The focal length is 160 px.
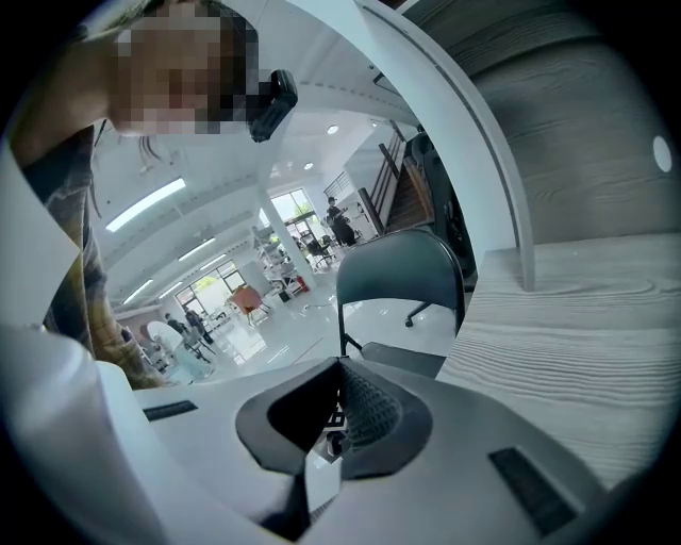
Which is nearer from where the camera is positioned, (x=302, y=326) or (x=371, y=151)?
(x=302, y=326)

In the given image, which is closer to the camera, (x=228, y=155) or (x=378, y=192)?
(x=228, y=155)

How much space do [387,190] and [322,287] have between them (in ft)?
10.96

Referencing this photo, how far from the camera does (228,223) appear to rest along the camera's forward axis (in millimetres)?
3640

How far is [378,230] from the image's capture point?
3.98m

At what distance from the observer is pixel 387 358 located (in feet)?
1.82

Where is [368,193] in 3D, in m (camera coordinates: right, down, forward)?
(0.740, -2.243, 3.917)

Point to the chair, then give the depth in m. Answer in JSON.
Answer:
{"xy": [399, 265], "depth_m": 0.414}

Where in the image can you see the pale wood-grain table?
(576, 351)

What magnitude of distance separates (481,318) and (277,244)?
4133mm

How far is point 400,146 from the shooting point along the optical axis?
4276mm

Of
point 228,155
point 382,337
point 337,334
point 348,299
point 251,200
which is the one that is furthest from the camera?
point 251,200

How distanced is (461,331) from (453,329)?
1.05 metres

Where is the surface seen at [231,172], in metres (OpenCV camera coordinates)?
(-2.008, -1.931, 2.299)

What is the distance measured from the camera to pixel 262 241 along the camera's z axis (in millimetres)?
3624

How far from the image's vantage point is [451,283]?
310mm

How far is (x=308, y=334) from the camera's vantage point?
191.3 centimetres

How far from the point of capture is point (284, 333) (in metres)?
2.25

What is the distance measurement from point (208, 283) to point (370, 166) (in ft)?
19.70
